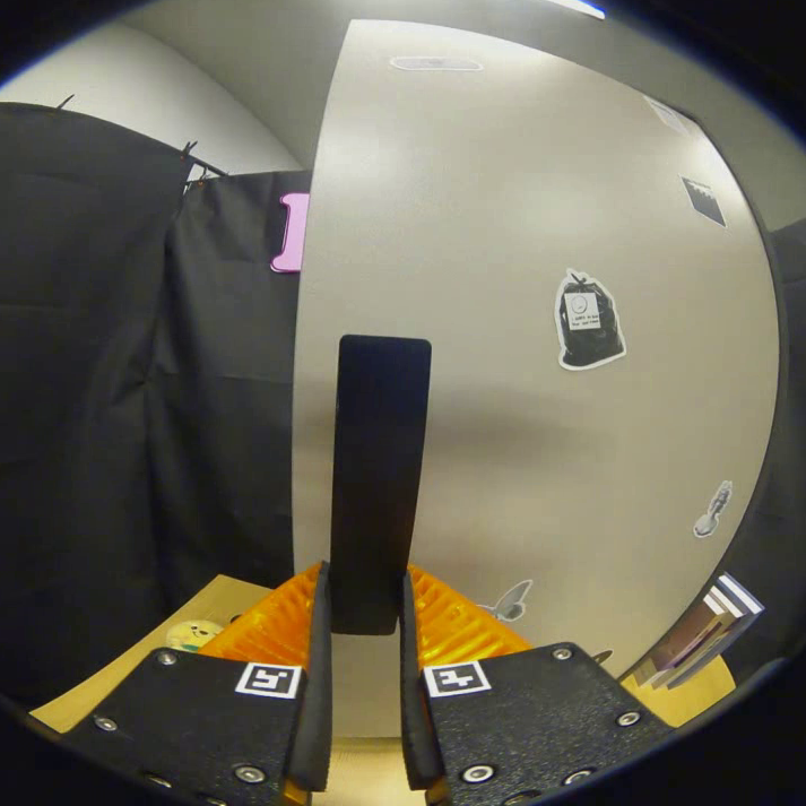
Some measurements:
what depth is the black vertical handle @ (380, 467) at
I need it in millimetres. roughly 125 millimetres
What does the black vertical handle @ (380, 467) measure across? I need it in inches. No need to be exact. roughly 1 inch
